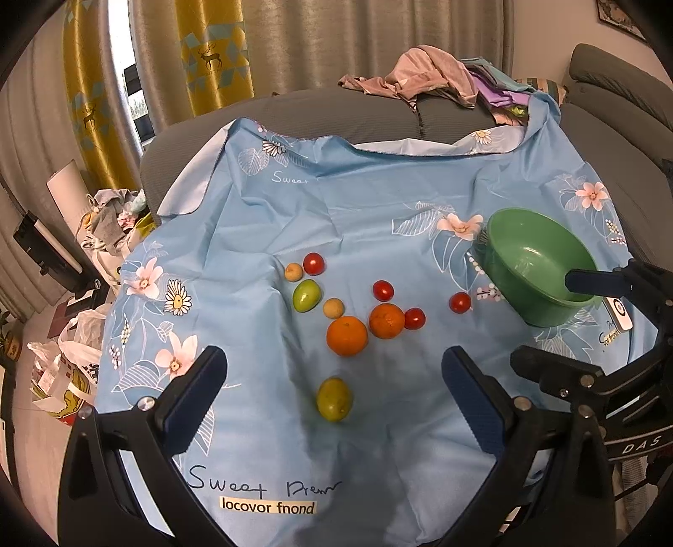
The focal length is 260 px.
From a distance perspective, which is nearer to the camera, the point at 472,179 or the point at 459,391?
the point at 459,391

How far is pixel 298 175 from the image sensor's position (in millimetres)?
591

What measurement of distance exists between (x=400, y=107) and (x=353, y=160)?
0.714ft

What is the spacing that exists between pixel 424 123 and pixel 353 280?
1.746ft

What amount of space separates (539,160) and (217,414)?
98.3 centimetres

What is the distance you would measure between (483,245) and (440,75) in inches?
20.47

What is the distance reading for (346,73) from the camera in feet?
2.654

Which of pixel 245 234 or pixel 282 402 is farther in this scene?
pixel 245 234

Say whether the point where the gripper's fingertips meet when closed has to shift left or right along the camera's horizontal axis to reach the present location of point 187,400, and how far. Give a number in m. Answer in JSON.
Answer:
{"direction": "left", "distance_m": 0.051}

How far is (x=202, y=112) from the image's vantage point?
770mm

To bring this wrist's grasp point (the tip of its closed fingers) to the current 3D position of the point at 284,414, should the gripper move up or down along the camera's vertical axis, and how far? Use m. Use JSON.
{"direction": "down", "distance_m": 0.111}

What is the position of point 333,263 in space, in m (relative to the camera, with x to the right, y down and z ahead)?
(-0.006, -0.018, 0.395)

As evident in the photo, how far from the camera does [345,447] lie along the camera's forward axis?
197 millimetres

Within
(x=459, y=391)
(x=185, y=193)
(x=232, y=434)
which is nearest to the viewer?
(x=459, y=391)

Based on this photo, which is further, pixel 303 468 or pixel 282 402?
pixel 282 402

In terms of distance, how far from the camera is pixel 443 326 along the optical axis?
1.003ft

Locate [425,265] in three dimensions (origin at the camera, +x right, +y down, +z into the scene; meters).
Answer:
(0.135, -0.015, 0.380)

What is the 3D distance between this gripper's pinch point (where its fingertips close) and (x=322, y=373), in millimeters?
166

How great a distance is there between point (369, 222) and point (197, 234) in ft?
1.059

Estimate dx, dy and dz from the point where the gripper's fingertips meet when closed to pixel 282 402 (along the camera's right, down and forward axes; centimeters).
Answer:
(-5.9, 10.3, 12.0)

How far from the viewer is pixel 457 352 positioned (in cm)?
9.8

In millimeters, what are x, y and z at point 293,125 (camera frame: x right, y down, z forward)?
(-105, -353, 530)

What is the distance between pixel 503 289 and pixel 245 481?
381 millimetres

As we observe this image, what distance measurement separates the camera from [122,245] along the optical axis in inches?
19.35

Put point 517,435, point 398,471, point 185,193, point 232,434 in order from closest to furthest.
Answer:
point 517,435 → point 398,471 → point 232,434 → point 185,193

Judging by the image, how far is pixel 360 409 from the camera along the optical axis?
244mm

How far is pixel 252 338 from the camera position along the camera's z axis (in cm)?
30.8
